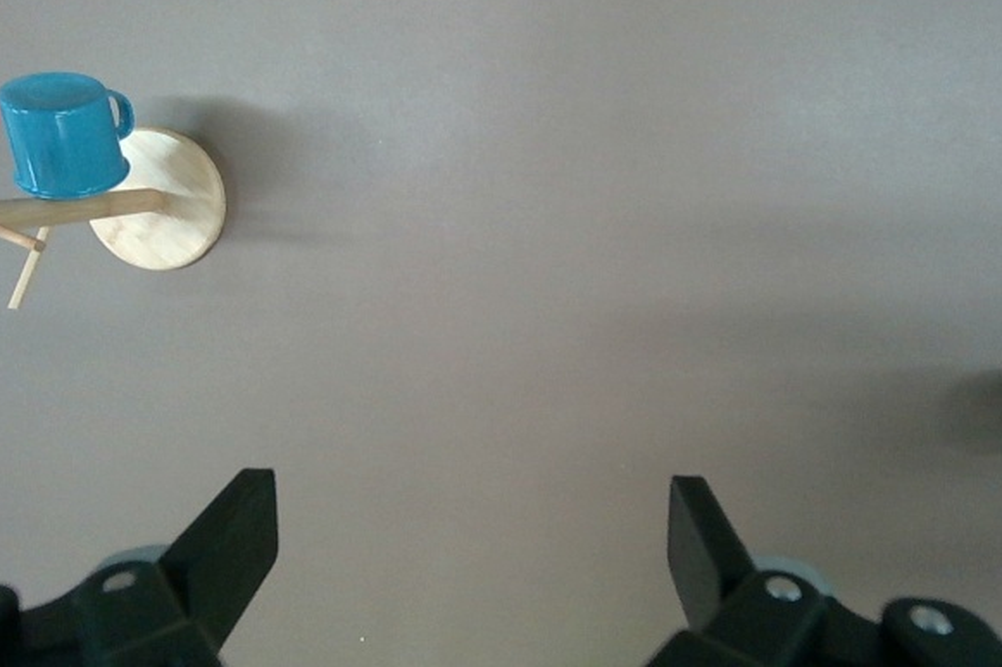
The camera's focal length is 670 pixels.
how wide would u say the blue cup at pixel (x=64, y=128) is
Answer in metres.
From the image, the width of the blue cup at pixel (x=64, y=128) is estimated at 0.088 metres.
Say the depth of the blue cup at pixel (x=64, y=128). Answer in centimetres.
In camera coordinates, the blue cup at pixel (x=64, y=128) has a depth of 46.0 centimetres.
